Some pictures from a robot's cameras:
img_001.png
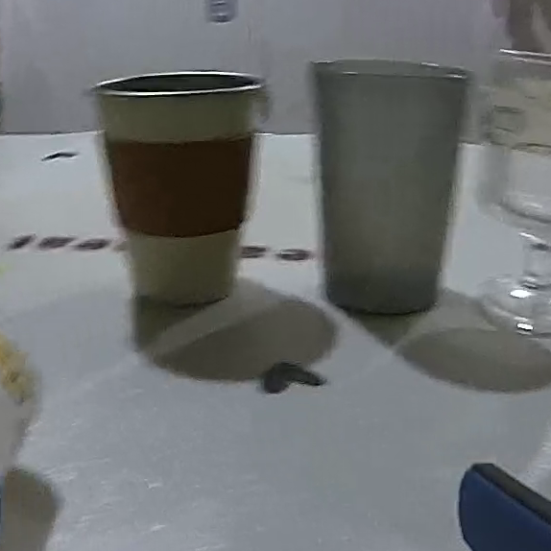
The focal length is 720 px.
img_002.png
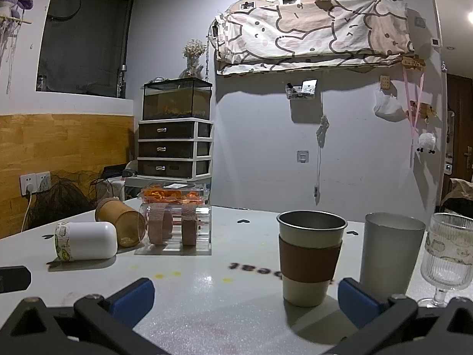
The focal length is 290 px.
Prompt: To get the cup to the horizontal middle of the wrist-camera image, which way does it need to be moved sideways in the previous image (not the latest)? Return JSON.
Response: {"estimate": "right"}

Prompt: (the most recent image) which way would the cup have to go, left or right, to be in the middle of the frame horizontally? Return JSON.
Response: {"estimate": "left"}

